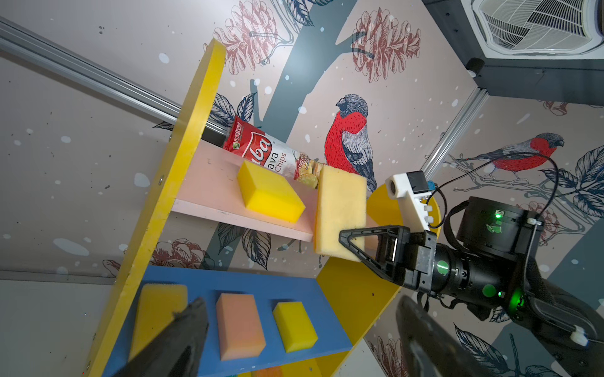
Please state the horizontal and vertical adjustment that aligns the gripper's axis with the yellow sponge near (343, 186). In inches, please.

Right 2.6 inches / down 2.2 inches

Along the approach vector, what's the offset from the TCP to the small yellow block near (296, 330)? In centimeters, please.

Approx. 20.3 centimeters

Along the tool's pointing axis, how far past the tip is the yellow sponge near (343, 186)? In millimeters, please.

Approx. 218 millimeters

